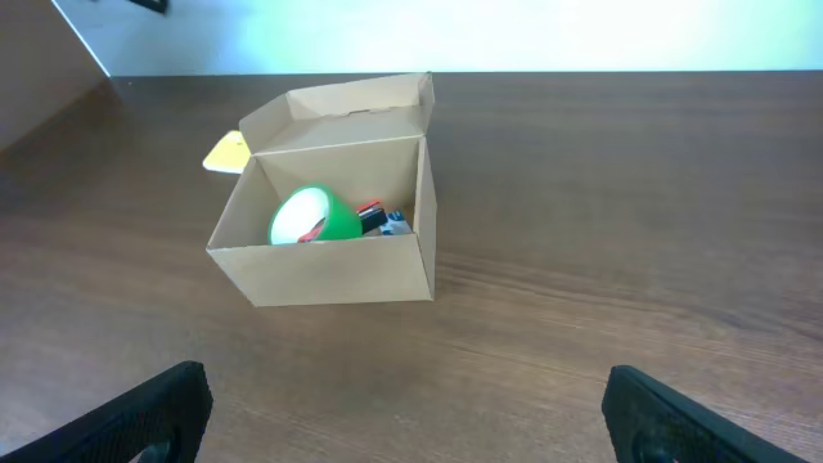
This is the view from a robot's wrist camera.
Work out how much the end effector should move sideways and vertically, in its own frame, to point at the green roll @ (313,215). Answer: 3.8 inches to the left; 3.5 inches down
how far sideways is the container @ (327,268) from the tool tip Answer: 2.9 inches to the left
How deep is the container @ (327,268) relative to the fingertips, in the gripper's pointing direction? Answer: 10.0 inches
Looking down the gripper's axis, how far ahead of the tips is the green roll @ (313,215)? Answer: 12.3 inches
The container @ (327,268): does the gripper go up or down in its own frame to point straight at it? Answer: down
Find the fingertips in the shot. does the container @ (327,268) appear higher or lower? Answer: higher
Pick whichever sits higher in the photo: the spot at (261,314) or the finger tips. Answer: the spot at (261,314)
